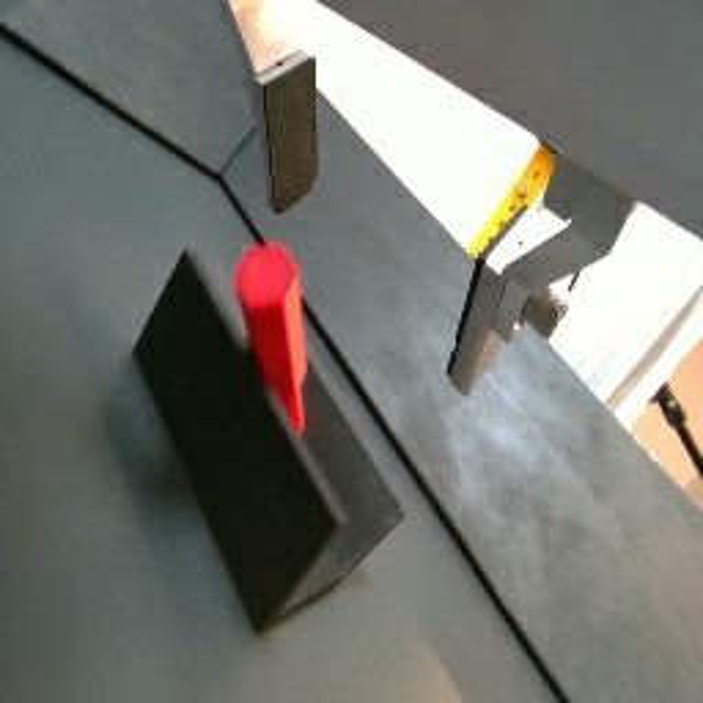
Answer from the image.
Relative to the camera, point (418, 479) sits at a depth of 37.5 cm.
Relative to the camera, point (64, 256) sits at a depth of 21.6 cm.
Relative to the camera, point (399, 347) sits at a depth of 43.0 cm.
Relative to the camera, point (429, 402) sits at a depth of 40.4 cm.
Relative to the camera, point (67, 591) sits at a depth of 12.1 cm.
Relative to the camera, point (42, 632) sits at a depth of 11.1 cm.
